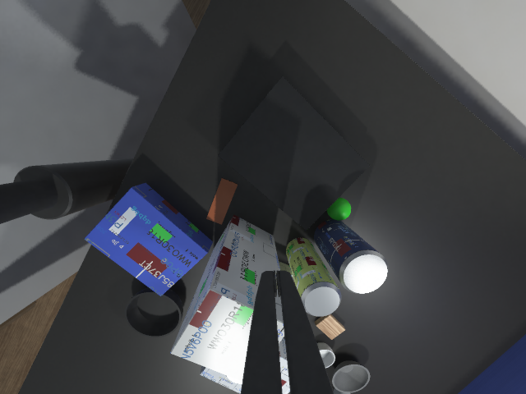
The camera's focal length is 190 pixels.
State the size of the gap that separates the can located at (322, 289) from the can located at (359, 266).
0.6 cm.
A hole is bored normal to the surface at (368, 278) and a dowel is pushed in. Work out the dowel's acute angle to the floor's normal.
0°.
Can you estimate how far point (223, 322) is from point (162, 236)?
19.7 cm.
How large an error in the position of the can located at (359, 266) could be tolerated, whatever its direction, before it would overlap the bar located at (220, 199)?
16.5 cm.
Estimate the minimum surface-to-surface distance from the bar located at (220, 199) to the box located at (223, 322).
1.0 cm.
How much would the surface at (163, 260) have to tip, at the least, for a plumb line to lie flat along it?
90°.
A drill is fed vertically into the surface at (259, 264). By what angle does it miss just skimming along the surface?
0°.
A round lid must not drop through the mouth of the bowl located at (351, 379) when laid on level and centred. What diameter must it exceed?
7.7 cm.
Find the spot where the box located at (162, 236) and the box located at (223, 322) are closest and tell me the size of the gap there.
0.8 cm.
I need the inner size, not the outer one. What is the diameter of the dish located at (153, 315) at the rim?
9.7 cm.
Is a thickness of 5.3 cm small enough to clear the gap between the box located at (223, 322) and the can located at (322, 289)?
No.
